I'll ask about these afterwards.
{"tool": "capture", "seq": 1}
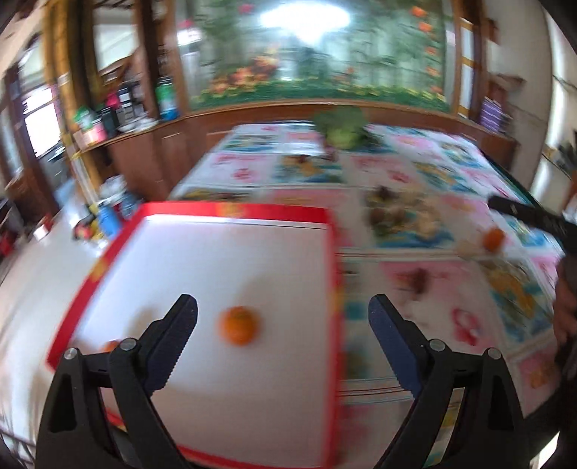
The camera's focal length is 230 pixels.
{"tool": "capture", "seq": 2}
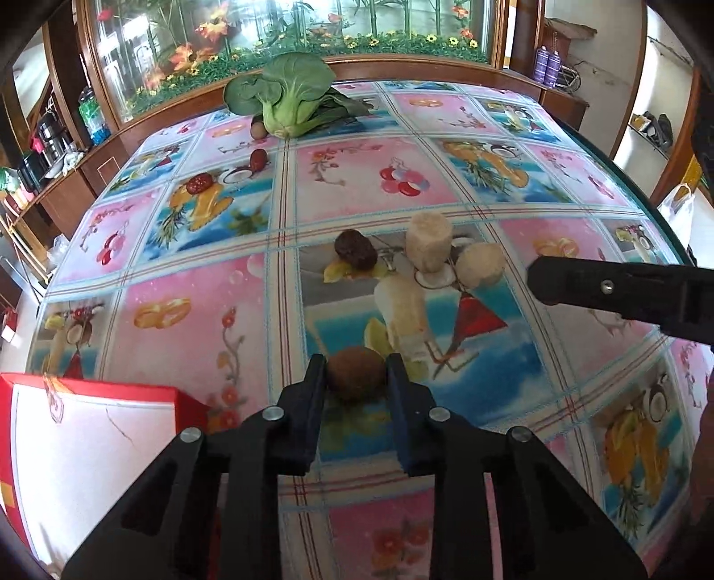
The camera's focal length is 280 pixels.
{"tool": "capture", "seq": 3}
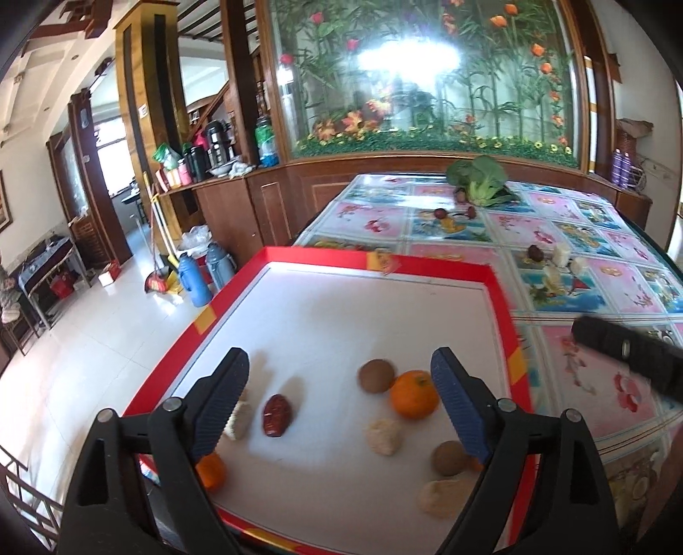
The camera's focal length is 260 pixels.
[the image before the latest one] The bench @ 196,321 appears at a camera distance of 14.6 centimetres.
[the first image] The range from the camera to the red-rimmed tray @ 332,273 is 21.1 centimetres.
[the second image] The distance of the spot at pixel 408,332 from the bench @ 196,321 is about 12.4 centimetres.
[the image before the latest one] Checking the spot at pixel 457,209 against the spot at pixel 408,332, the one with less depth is the spot at pixel 408,332.
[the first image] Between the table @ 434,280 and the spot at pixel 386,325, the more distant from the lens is the table @ 434,280.
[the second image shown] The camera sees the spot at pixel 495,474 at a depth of 6.2 centimetres.
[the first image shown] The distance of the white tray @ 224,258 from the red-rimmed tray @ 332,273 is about 11.9 centimetres.
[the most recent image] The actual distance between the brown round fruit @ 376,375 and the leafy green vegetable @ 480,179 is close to 44.8 centimetres.
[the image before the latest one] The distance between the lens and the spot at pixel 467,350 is 13.0 centimetres.
